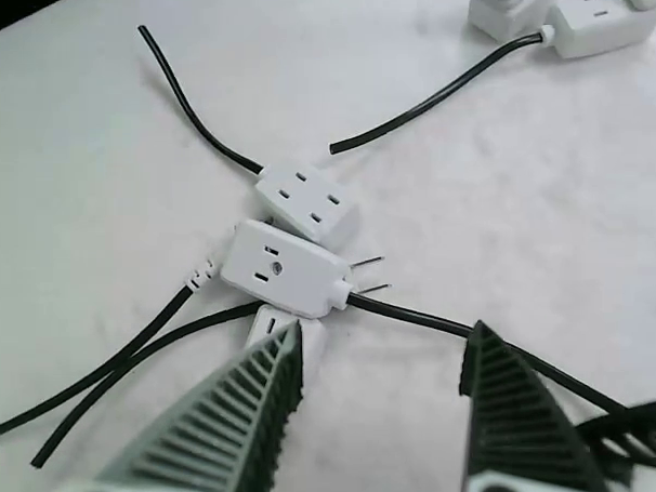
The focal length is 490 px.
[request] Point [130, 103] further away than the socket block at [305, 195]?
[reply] yes
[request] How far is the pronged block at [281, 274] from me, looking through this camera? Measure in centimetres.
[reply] The camera is 21.1 centimetres from the pronged block at [281, 274].
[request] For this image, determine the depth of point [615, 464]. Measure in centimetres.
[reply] 8.6 centimetres or so.
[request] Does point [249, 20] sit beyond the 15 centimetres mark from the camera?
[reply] yes
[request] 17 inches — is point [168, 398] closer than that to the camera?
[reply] yes
